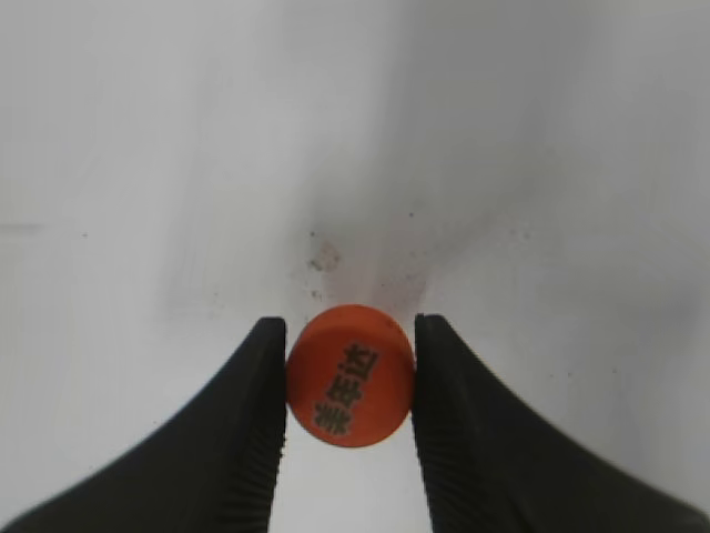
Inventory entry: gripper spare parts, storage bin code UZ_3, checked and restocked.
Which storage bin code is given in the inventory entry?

UZ_3

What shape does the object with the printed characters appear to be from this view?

It looks round, like a circle.

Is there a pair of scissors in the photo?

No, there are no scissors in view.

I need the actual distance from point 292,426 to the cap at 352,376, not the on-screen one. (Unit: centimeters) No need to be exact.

about 6 centimetres

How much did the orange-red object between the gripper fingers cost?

The photo can't show that.

